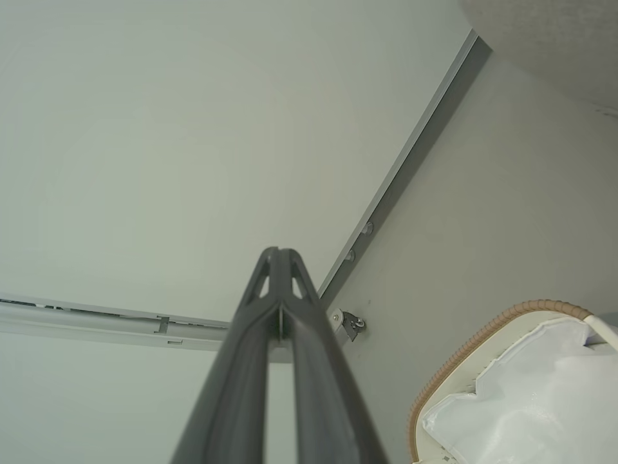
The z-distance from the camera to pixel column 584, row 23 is 19.4 cm.
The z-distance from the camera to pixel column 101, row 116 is 48.7 cm.
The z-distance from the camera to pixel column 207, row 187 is 61.2 cm.
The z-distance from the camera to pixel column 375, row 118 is 60.9 cm.
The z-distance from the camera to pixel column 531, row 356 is 36.8 cm.
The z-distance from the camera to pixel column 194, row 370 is 68.5 cm.
